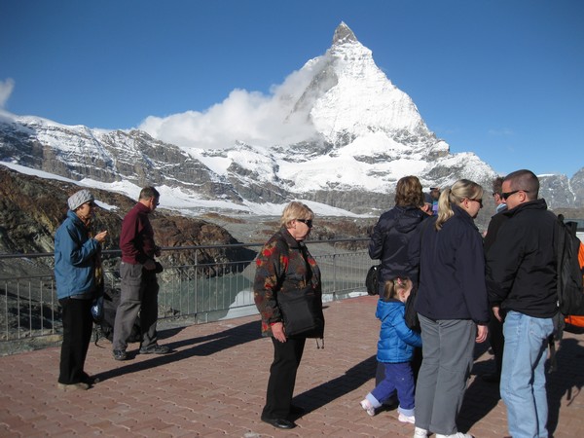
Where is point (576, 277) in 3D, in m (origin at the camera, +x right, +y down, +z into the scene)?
(1.89, 0.39, 3.47)

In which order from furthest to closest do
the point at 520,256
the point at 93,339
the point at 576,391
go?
the point at 93,339 → the point at 576,391 → the point at 520,256

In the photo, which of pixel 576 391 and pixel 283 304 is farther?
pixel 576 391

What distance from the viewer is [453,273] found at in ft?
11.9

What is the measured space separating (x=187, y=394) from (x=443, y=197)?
3.12m

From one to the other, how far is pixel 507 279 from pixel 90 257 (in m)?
3.67

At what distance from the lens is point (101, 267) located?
5336 millimetres

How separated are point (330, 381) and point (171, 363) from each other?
1.92m

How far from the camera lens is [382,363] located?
4.64 m

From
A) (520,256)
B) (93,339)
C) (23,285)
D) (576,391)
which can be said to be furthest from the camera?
(23,285)

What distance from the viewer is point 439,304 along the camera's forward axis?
3664 mm

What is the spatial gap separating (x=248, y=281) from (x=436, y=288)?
8.42m

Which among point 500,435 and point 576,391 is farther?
point 576,391

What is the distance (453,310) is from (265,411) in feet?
5.95

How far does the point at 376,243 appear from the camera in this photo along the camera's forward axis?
478 centimetres

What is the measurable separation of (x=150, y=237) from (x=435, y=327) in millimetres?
3760

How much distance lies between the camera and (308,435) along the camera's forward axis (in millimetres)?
4164

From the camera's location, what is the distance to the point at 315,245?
30.0m

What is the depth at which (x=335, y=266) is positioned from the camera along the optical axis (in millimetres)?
11594

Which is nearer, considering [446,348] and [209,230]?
[446,348]

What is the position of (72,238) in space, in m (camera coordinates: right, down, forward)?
(-2.05, 0.19, 4.89)

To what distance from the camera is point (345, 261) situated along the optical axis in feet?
40.2

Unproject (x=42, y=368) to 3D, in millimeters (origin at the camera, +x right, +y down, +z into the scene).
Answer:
(-2801, 1676, 5875)
